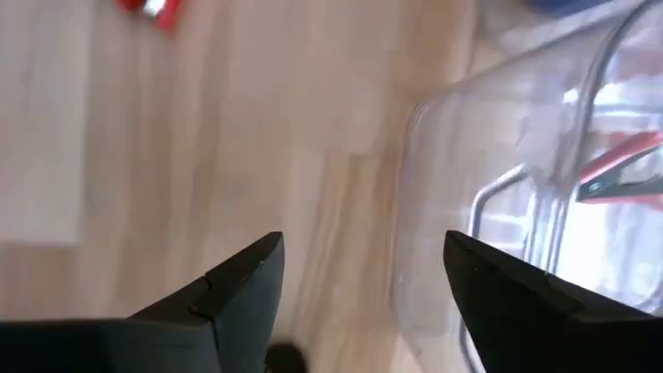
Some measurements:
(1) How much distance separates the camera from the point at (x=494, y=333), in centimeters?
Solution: Approximately 7.8 cm.
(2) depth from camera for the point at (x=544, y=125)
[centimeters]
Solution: 20.7 cm, roughly.
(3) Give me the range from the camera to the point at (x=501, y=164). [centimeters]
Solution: 20.3 cm from the camera.
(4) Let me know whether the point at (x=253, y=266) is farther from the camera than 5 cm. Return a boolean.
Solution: true
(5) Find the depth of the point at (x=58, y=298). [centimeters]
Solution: Its depth is about 14.8 cm.
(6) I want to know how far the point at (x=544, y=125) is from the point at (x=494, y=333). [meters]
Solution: Close to 0.173 m.
